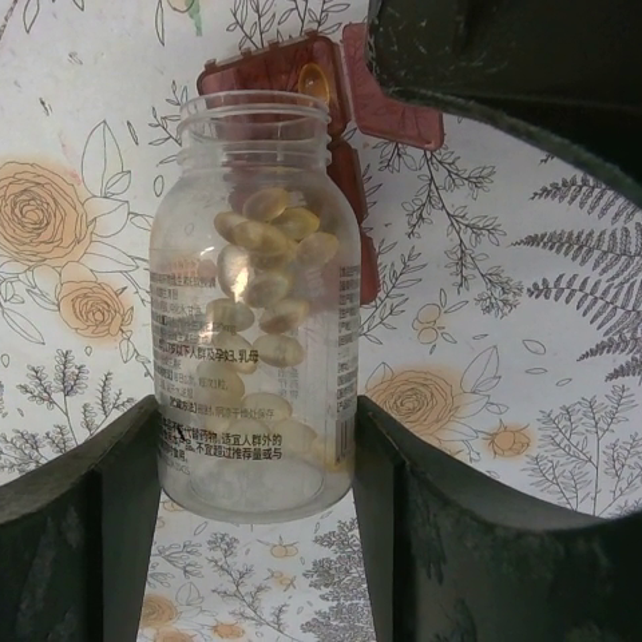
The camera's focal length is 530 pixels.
How much jaw opening does the tilted open bottle require? 4.7 centimeters
From end to end, how long is the tilted open bottle? 9.3 centimeters
